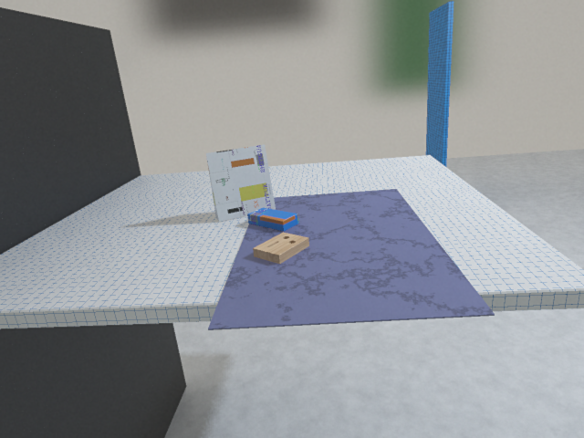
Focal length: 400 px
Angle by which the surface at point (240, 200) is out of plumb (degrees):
11 deg
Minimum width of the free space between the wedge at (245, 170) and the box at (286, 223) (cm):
3 cm
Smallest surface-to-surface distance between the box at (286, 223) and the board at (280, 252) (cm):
4 cm
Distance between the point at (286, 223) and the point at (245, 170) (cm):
17 cm
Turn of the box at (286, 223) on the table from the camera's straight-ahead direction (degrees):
49 deg
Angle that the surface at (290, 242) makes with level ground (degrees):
1 deg
